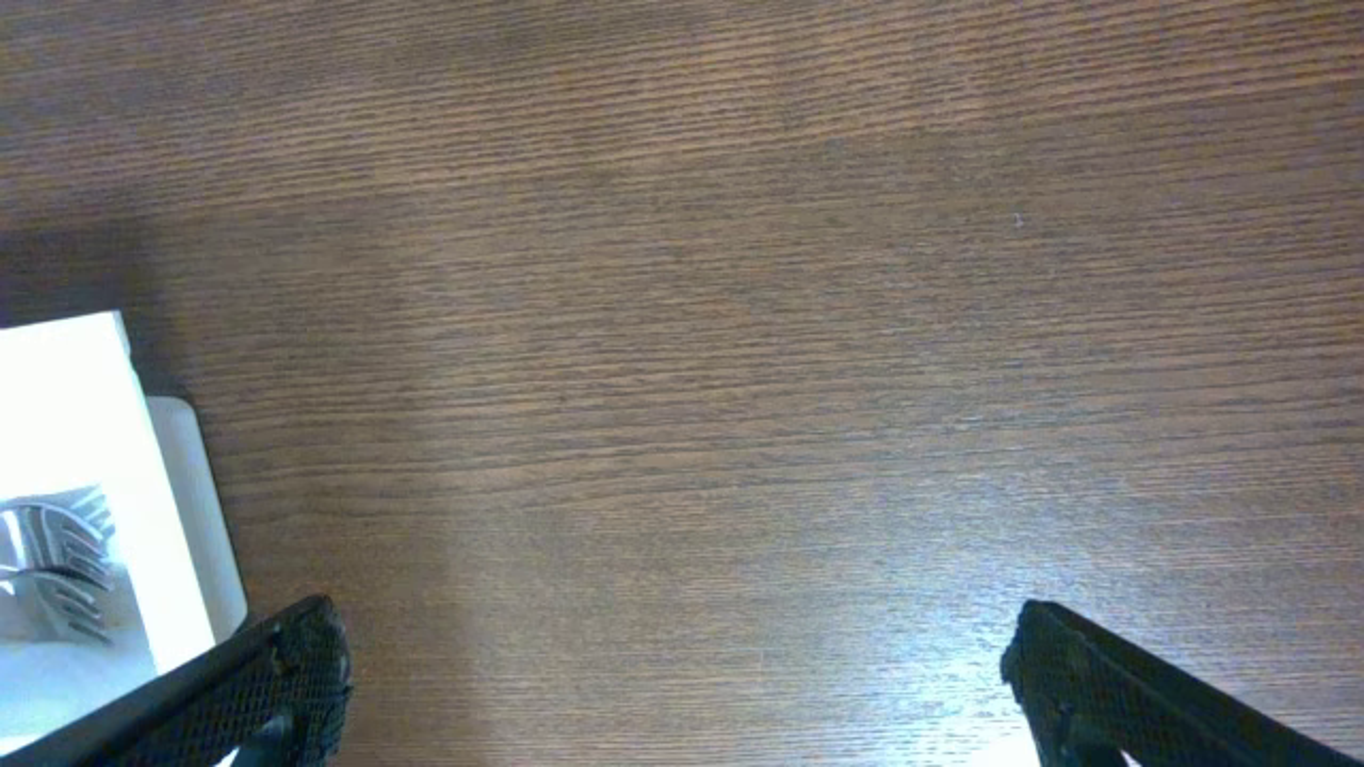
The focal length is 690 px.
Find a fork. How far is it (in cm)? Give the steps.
Position in the image: (50, 540)
Endpoints: (53, 572), (61, 508)
Apparent size = √((61 − 53)² + (572 − 508)²) = 64 px
Actual size ≈ 2.2 cm
Distance = focal length × actual size ÷ apparent size = 690 × 2.2 ÷ 64 = 23.7 cm
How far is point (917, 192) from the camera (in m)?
0.205
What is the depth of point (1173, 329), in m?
0.205
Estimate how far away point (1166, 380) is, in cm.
20.7
